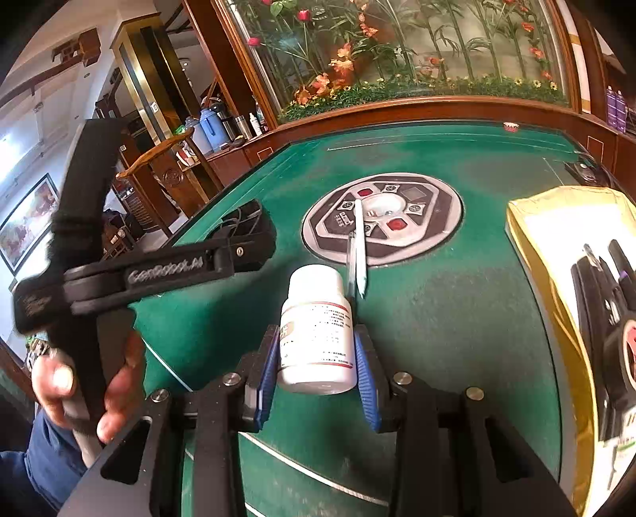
Operator: Is the separation between the point at [514, 216] and the camera under 6.8 cm? Write 1 for yes and 0 for no.
Robot: 0
Operator: how far is it the point at [445, 251] to the pen at [357, 250]
Roughly is fine.
Robot: 8 cm.
Operator: Determine whether the white bottle at [318, 329] is positioned farther from the camera than the pen at [357, 250]. Write 1 for yes and 0 for no.
Robot: 0
